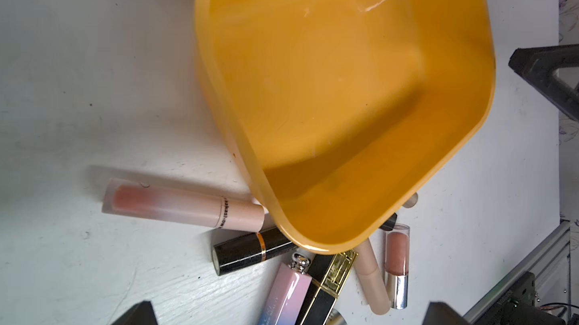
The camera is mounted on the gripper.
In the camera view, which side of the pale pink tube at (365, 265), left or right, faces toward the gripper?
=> Left.
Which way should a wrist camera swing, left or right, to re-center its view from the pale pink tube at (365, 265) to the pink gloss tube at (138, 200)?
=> Left.
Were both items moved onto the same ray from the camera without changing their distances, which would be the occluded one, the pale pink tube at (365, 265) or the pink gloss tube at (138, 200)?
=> The pale pink tube.
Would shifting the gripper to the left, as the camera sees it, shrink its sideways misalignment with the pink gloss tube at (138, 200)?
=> Yes.
